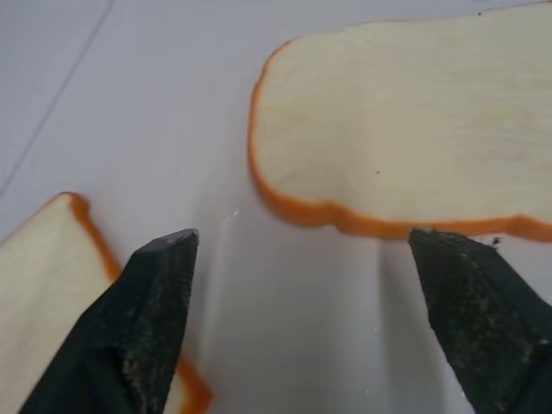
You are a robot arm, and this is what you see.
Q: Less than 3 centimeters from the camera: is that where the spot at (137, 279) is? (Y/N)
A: N.
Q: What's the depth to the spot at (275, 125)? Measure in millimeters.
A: 159
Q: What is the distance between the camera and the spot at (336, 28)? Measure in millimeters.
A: 184
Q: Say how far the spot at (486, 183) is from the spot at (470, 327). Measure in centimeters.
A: 7.7
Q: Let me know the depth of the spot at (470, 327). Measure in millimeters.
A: 70
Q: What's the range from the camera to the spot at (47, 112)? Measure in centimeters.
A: 20.9
